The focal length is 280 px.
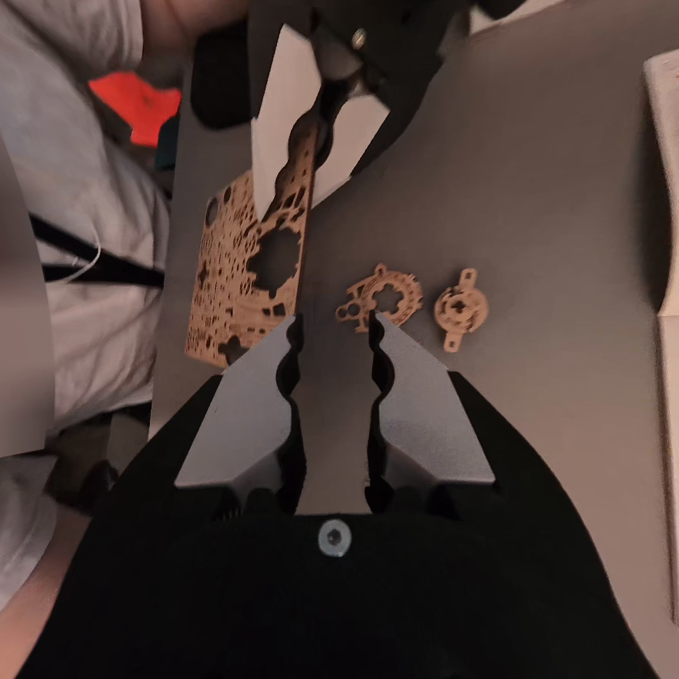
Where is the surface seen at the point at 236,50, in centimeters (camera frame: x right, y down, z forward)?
(-10.1, -28.3, 27.9)

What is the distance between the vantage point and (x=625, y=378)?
0.15 metres

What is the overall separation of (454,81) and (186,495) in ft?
0.95

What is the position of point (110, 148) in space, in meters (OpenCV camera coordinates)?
(-0.226, -0.188, 0.281)

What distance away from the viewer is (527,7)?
7.41 inches

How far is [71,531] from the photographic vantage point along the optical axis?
0.23 m

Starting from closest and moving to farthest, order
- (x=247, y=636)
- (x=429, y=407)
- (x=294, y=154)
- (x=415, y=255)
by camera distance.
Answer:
1. (x=247, y=636)
2. (x=429, y=407)
3. (x=294, y=154)
4. (x=415, y=255)

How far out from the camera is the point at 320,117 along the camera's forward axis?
184 millimetres

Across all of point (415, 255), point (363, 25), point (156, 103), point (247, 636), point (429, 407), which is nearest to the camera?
point (247, 636)

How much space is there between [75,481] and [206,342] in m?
1.93

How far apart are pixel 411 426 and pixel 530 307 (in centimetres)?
14.8

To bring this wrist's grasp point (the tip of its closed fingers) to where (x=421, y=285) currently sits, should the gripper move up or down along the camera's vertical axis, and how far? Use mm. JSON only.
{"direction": "up", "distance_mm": 26}

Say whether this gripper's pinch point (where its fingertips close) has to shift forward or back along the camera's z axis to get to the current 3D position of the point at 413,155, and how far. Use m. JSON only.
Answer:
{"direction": "forward", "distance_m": 0.063}

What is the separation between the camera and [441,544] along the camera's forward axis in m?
0.05

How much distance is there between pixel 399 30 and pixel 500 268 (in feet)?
0.44

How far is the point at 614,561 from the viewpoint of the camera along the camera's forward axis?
0.494 feet

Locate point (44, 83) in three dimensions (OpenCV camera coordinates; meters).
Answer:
(-0.224, -0.194, 0.216)

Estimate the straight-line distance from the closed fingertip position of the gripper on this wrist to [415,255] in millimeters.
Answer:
94

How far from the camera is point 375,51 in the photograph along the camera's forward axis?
0.451 ft

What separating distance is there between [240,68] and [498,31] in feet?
0.74

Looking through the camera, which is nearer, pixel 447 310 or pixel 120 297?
pixel 447 310

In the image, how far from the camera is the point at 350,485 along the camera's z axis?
0.21m

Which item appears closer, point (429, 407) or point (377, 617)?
point (377, 617)

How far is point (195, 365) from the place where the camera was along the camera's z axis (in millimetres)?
290

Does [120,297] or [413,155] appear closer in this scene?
[413,155]

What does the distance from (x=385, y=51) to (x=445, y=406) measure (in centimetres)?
16.9

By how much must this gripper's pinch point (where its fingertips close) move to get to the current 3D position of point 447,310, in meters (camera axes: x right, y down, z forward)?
(0.069, -0.005, 0.023)
